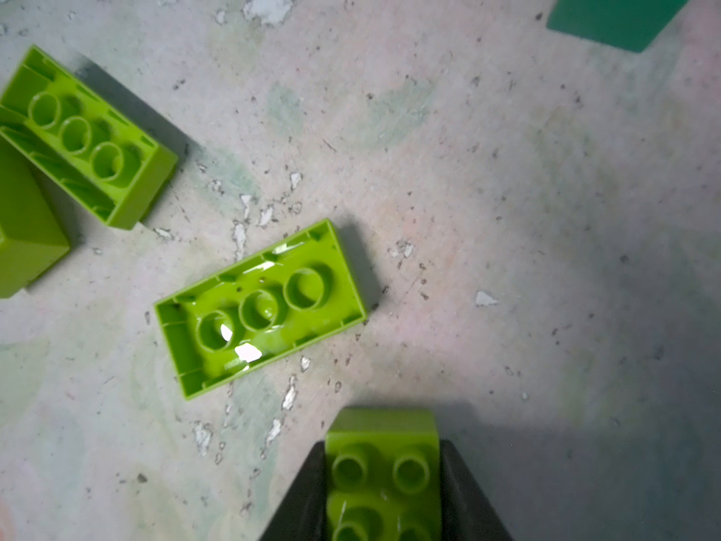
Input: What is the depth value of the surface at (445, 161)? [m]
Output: approximately 0.104 meters
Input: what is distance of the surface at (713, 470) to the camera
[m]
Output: approximately 0.083 meters
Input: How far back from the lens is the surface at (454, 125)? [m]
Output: approximately 0.105 meters
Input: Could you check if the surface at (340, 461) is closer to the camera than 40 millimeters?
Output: no
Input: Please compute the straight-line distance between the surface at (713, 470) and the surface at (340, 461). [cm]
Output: approximately 11.3 centimeters
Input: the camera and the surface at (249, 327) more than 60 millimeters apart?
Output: yes
